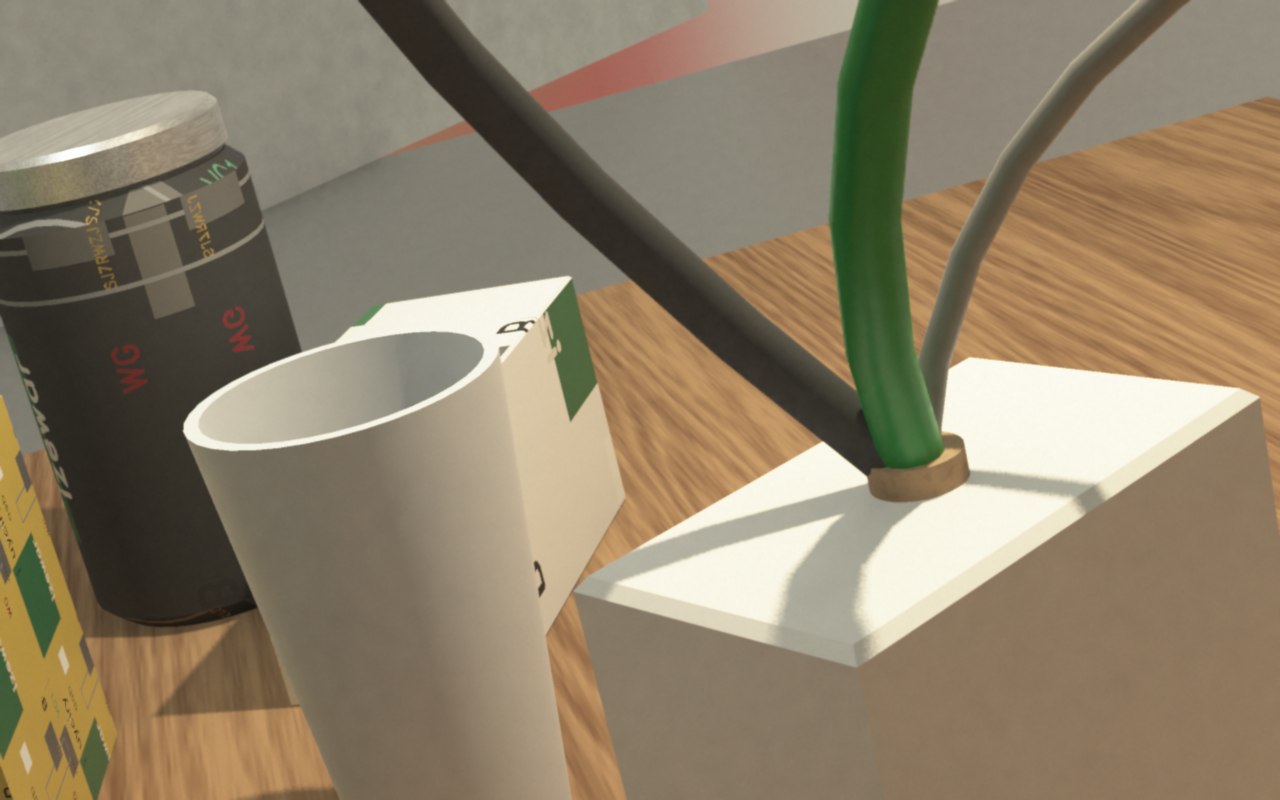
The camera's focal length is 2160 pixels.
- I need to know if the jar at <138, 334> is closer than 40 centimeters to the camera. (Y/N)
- N.
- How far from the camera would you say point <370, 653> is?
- 43.2 centimeters.
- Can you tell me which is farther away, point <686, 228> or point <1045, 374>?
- Point <686, 228>.
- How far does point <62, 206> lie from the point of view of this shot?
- 59.1 centimeters.
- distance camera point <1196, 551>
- 33.1 centimeters.
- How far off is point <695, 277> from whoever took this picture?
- 31.7 centimeters.
